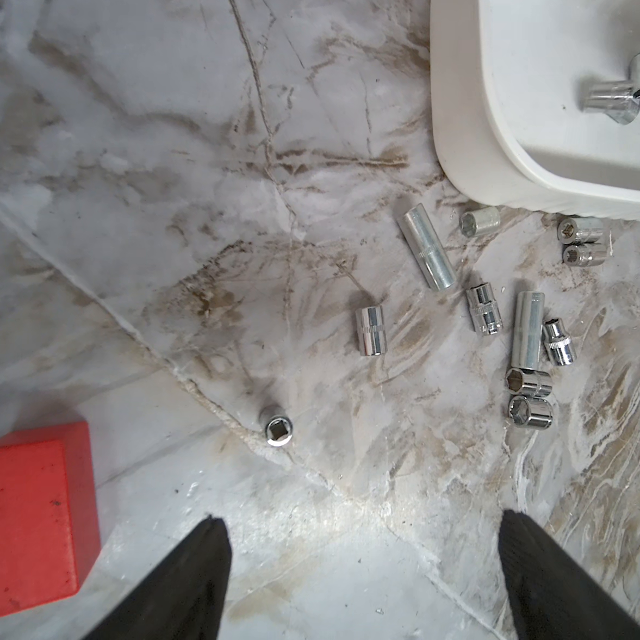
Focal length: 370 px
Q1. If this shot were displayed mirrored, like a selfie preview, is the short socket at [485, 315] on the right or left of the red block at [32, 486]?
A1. Left.

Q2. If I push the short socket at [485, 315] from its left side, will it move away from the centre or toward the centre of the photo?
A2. Away from the centre.

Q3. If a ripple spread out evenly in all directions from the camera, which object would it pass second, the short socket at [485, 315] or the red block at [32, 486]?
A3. The short socket.

